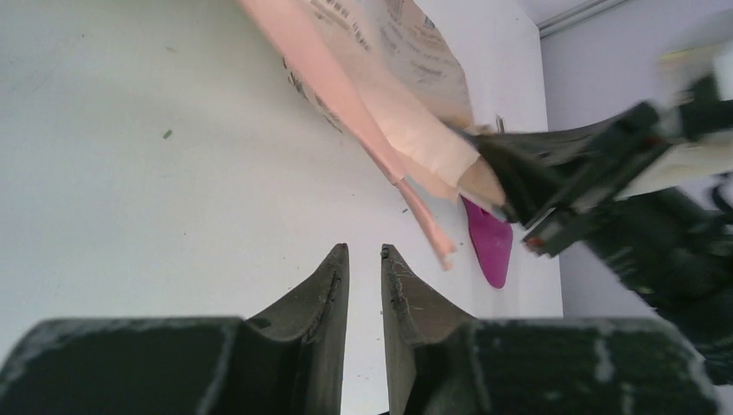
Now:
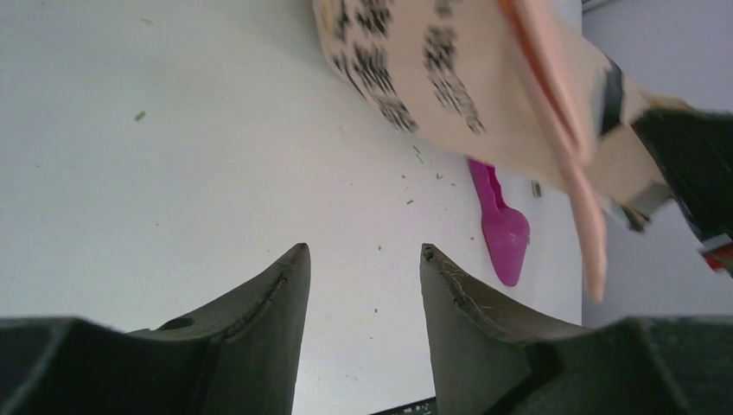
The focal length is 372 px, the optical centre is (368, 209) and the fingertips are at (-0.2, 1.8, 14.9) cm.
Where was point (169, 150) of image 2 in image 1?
[193, 166]
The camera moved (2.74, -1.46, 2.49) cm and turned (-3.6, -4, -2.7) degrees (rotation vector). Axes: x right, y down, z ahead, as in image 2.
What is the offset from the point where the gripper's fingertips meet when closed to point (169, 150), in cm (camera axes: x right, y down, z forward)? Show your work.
In image 1: (193, 166)
Lens distortion: small
Corrected for the turn = (193, 166) rotated by (3.6, 4, 2.7) degrees = (225, 136)
Shift in x = 225 - 169 = 56 px
Pixels from centre = 225 - 368 = -143 px
Depth = (focal length * move right - pixels from centre * move ahead) / shift = (372 * 2.74 - (-143) * 2.49) / 56 = (1019.28 - (-356.07)) / 56 = 1375.35 / 56 = 24.6 cm
Right of the camera = (x - centre x) * depth / focal length = (169 - 368) * 24.6 / 372 = -13.2 cm
Down from the camera = (y - centre y) * depth / focal length = (150 - 209) * 24.6 / 372 = -3.9 cm
Offset = (right, down, depth) - fingertips = (-13.2, -3.9, 24.6) - (-0.2, 1.8, 14.9) = (-13.0, -5.7, 9.7) cm
Is that point where the fingertips would close? no
